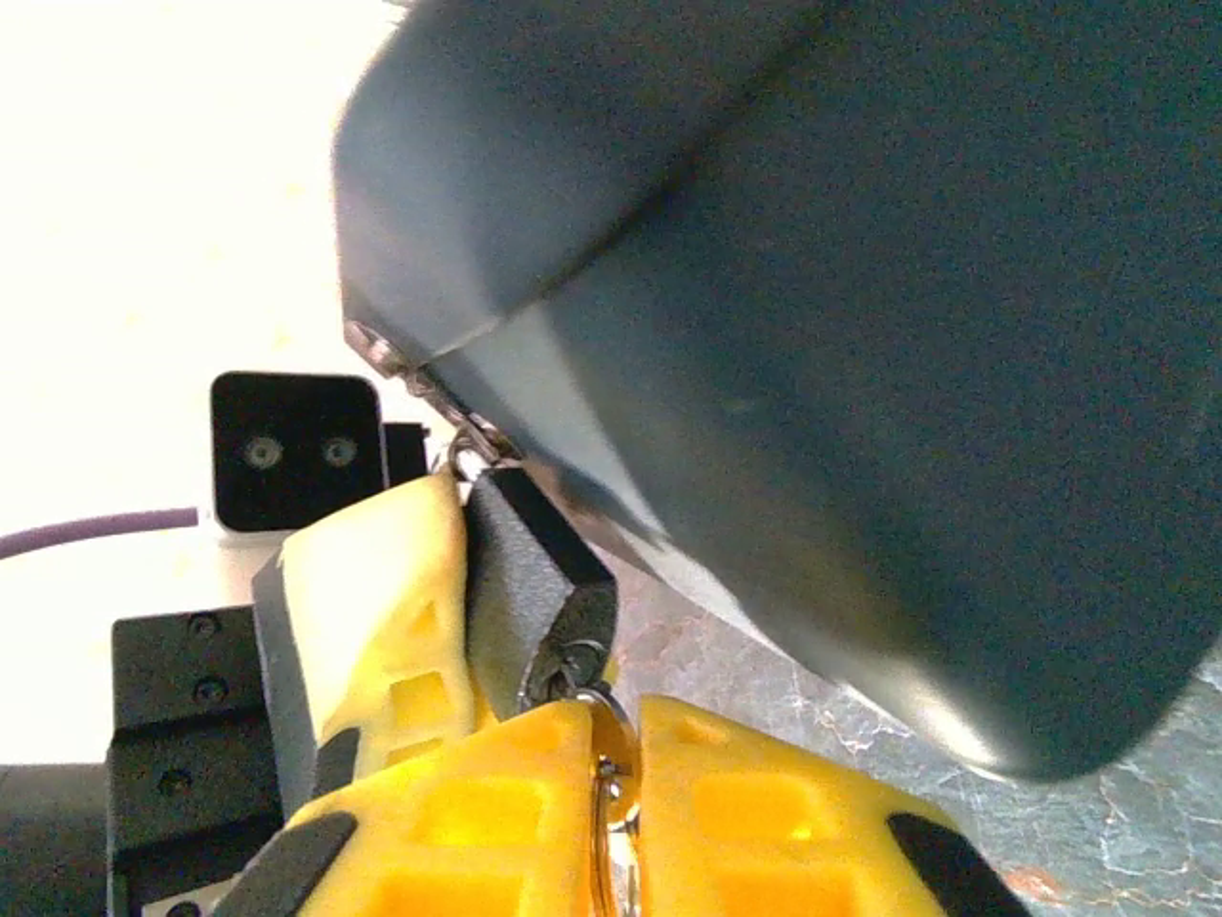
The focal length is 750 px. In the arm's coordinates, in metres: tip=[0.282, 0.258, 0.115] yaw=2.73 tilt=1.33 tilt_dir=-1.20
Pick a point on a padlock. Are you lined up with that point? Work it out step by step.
Padlock: pixel (545, 574)
Spot straight below the gripper: (1175, 720)
Gap right in the image ≈ -0.003 m
Gap up in the image ≈ 0.020 m
Image right, in the arm's axes = (cos(yaw), sin(yaw)) = (cos(2.73), sin(2.73)) = (-0.916, 0.400)
Image up, in the arm's axes = (-sin(yaw), cos(yaw)) = (-0.400, -0.916)
Move = gap right × image right + gap up × image up = -0.003 × (-0.916, 0.400) + 0.020 × (-0.400, -0.916) = (-0.005, -0.020) m
Target = tip + move = (0.282, 0.258) + (-0.005, -0.020) = (0.277, 0.238) m
Distance to move = √((-0.005)² + (-0.020)²) = 0.021 m
Lined up (within 0.02 m)? 0.021 ≥ 0.02, so no
